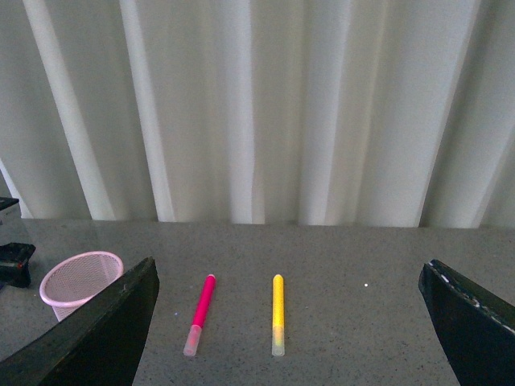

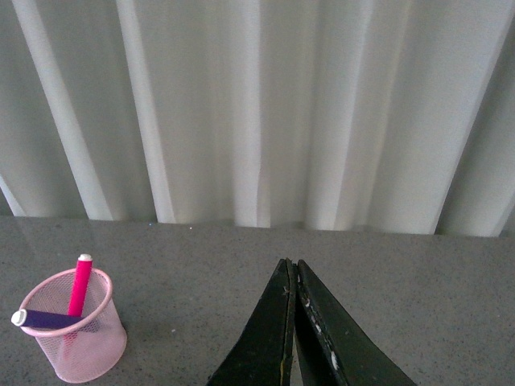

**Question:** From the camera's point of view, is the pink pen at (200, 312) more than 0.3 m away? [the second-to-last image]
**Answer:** yes

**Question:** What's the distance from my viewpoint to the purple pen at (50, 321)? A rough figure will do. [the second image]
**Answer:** Its depth is about 0.31 m.

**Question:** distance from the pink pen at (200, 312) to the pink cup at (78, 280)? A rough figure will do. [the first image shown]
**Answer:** They're about 0.16 m apart.

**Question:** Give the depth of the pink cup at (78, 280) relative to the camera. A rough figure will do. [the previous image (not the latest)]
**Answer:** Roughly 0.40 m from the viewpoint.

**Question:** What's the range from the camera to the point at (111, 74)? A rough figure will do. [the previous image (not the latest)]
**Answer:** Close to 0.56 m.

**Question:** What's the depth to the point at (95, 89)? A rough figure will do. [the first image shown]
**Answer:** Maybe 0.55 m.

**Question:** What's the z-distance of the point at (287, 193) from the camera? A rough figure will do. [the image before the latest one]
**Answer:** Somewhere near 0.67 m.

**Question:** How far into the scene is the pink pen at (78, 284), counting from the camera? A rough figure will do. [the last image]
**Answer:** Around 0.35 m.

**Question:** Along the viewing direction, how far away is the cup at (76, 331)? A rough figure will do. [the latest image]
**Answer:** Estimated at 0.31 m.

